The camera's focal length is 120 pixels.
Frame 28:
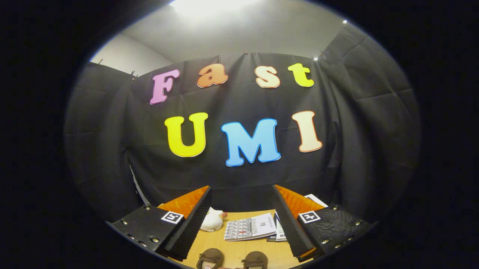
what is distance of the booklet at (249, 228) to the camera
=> It's about 40.3 cm away.
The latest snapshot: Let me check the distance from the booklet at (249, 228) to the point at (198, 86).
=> They're about 99.4 cm apart.
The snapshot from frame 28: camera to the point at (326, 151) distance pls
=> Maybe 62.6 cm.
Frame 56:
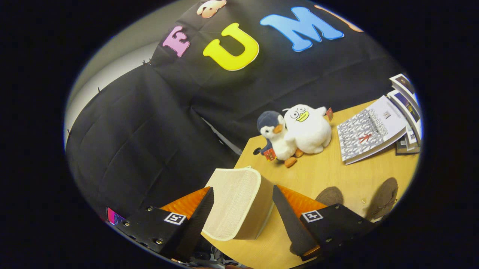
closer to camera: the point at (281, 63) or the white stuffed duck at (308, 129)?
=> The white stuffed duck at (308, 129), it seems.
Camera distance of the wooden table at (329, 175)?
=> It's about 29.4 cm away.
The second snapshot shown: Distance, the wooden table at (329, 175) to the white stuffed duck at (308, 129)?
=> Just about 18.3 cm.
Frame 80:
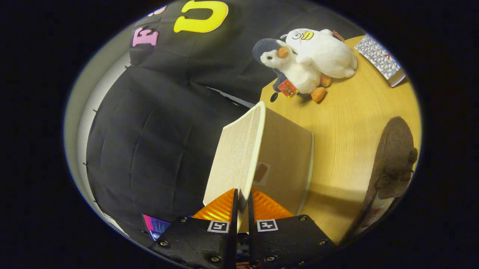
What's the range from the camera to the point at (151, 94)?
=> Roughly 67.7 cm from the viewpoint.
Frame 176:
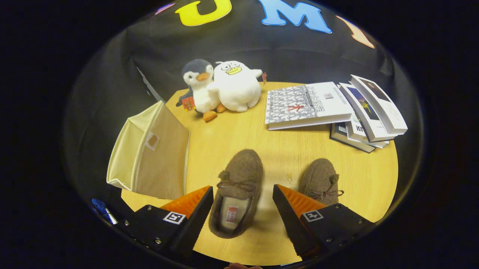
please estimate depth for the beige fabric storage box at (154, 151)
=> The depth is 21.3 cm.
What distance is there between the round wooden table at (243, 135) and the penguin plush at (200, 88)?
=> Around 21.6 cm.
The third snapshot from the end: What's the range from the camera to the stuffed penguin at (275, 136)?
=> Close to 40.2 cm.
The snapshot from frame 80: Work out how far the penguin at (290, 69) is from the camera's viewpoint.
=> Looks like 23.5 cm.
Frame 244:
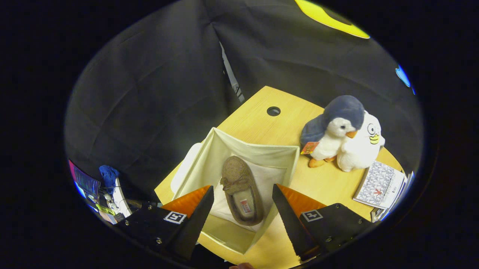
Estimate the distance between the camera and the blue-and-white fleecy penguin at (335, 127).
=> Depth: 19.9 cm.
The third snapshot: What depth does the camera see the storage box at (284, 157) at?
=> It's 19.5 cm away.
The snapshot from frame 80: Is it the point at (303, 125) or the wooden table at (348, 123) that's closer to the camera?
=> That would be the wooden table at (348, 123).
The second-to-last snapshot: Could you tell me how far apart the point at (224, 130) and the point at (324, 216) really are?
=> ~36.2 cm
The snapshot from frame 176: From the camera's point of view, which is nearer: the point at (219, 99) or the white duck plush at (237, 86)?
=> The white duck plush at (237, 86) is closer to the camera.
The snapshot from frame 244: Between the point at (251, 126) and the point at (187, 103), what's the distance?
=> About 43.2 cm apart.
